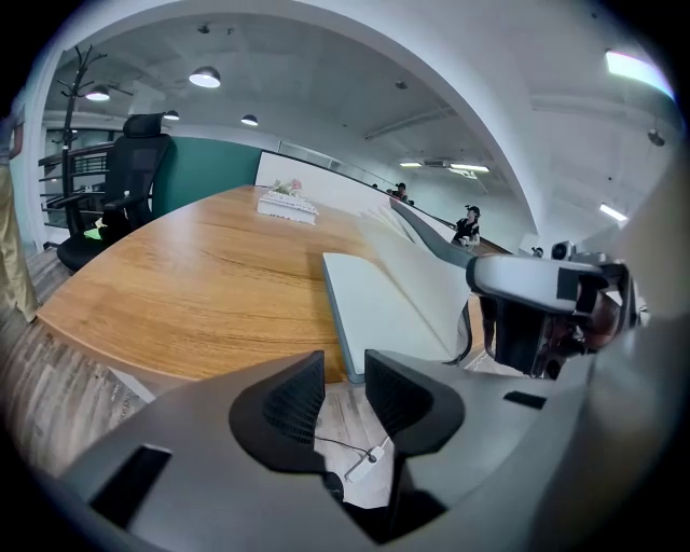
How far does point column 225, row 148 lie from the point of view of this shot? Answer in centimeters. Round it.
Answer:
67 cm
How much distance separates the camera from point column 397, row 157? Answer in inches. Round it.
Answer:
197 in
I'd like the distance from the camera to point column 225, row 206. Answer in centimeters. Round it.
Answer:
36 cm
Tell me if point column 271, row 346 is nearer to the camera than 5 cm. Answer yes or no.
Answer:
No
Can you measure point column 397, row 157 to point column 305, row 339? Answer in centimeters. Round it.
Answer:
671 cm
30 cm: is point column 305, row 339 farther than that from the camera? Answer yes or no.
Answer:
No
